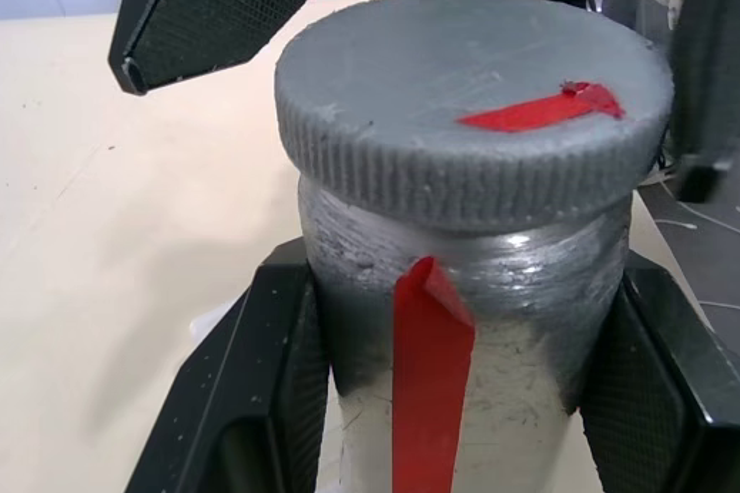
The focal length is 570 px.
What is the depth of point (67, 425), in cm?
23.4
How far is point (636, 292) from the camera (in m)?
0.072
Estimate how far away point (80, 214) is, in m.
0.354
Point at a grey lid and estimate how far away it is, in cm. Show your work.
Position in the image: (377, 80)
Opposite edges: (278, 111), (667, 111)
Apparent size = 667 − 278 = 389 px
Physical size ≈ 4.2 cm
Distance = focal length × physical size ÷ apparent size = 570 × 4.2 ÷ 389 = 6.2 cm
